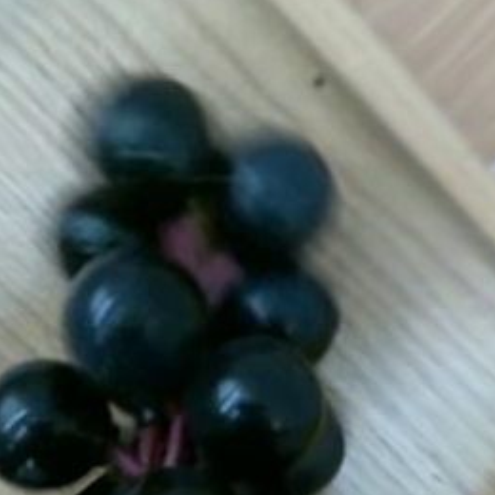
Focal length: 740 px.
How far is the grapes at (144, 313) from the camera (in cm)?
10.4
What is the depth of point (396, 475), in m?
0.150
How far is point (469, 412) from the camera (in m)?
0.148
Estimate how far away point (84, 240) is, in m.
0.119
